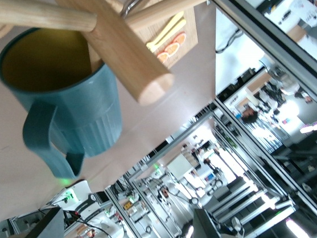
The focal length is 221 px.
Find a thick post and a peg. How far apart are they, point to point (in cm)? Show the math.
Thick post: pixel (130, 58), depth ≈ 11.2 cm
Peg: pixel (27, 15), depth ≈ 8.6 cm
Difference across the image ≈ 3.9 cm
Depth difference = 11.2 − 8.6 = 2.6 cm
Straight-line distance = √(difference across the image² + depth difference²) = √(3.9² + 2.6²) = 4.7 cm
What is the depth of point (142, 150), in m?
1.577
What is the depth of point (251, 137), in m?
1.600
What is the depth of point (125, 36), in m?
0.116
